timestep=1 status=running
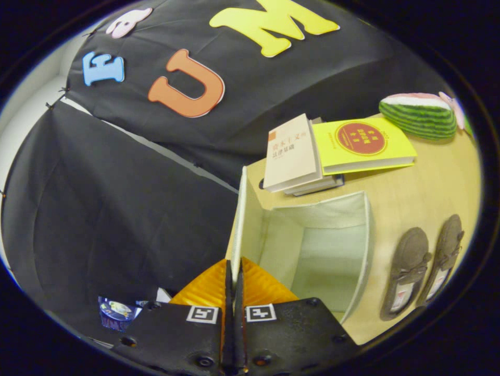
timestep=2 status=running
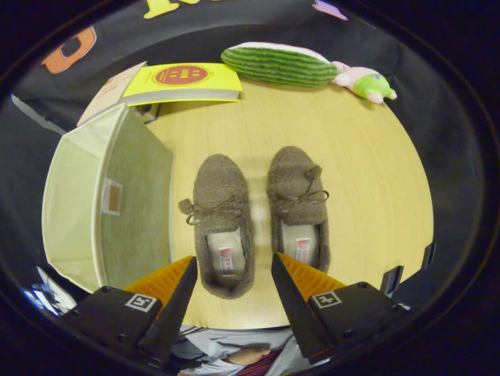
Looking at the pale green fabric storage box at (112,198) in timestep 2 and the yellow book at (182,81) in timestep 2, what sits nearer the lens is the pale green fabric storage box.
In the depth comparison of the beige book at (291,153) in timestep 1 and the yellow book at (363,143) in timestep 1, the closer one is the yellow book.
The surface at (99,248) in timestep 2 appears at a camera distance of 9 centimeters.
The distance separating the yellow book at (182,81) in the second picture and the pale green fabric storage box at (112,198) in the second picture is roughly 32 centimeters.
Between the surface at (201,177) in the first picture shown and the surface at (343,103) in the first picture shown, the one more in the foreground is the surface at (343,103) in the first picture shown.
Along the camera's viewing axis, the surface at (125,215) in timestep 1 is 66 centimeters out.
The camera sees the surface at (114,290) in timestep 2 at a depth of 5 centimeters.
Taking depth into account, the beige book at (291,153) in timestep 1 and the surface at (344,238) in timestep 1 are 30 centimeters apart.
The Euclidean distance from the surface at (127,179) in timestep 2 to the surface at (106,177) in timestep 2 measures 4 centimeters.
